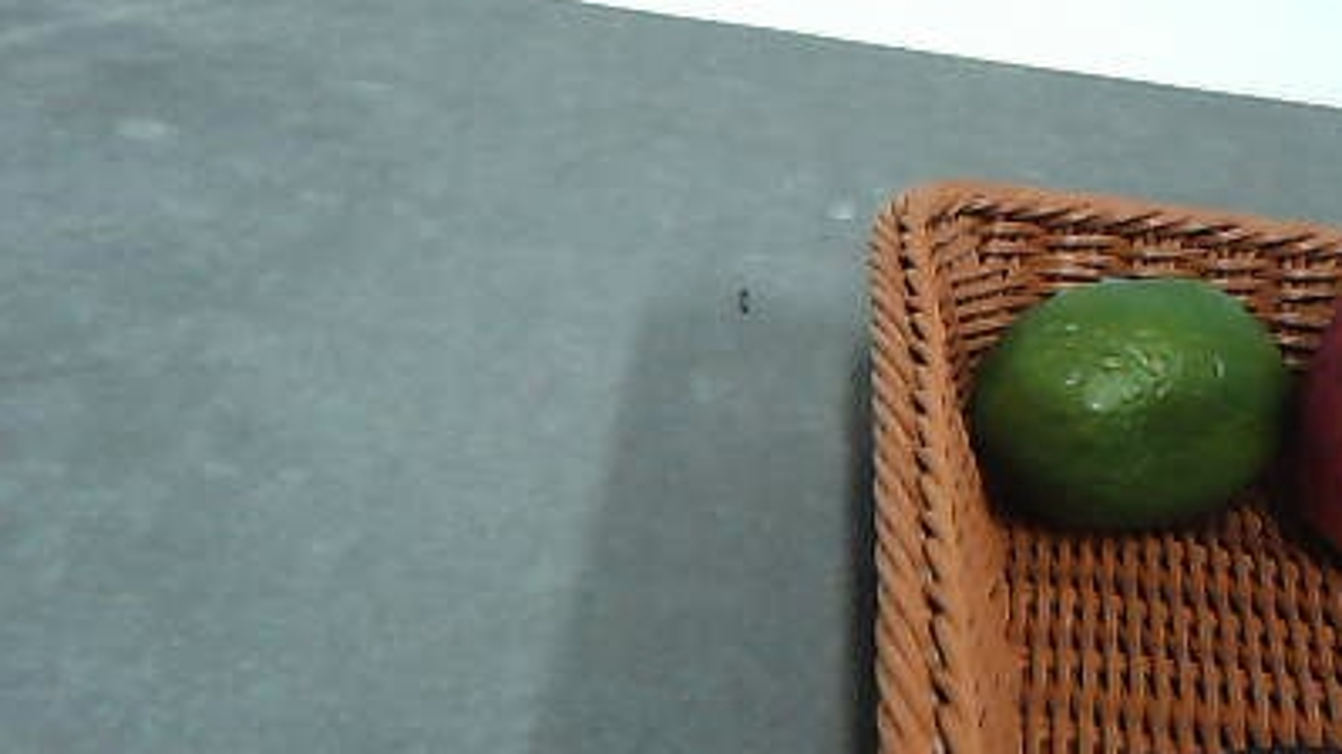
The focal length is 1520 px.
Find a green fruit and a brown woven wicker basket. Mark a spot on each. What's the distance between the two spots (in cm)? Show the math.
Green fruit: at (1135, 392), depth ~ 33.4 cm
Brown woven wicker basket: at (1054, 668), depth ~ 32.1 cm
Gap in the image plane ~ 6.2 cm
Depth gap = 33.4 - 32.1 = 1.3 cm
Distance = sqrt(gap in the image plane**2 + depth gap**2) = sqrt(6.2**2 + 1.3**2) = 6.3 cm
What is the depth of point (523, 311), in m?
0.45
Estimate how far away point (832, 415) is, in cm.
42.0
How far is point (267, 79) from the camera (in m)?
0.58
